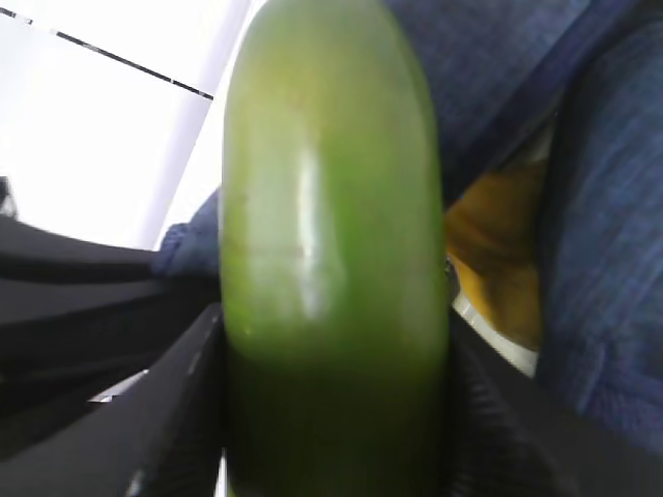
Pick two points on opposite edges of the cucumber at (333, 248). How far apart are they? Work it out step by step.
True size ~ 4.1 cm
Endpoints: (222, 248), (443, 248)
Size in the image = 443 - 222 = 221 px
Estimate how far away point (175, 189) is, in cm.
62.2
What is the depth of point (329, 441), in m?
0.086
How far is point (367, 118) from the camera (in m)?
0.085
